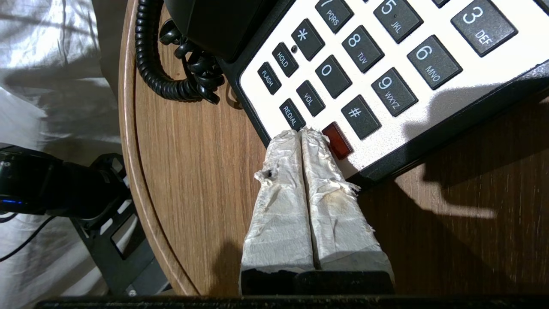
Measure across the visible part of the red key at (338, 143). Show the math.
Physical size ≈ 1.5 cm
Opposite edges: (327, 126), (346, 156)
Size in the image = √((346 − 327)² + (156 − 126)²) = 36 px
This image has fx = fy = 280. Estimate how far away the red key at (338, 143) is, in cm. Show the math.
Distance = focal length × physical size / size in the image = 280 × 1.5 / 36 = 11.7 cm
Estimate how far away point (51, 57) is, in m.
0.381
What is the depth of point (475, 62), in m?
0.081
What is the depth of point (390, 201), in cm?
14.1
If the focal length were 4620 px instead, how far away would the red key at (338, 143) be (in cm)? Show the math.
Distance = focal length × physical size / size in the image = 4620 × 1.5 / 36 = 192.5 cm
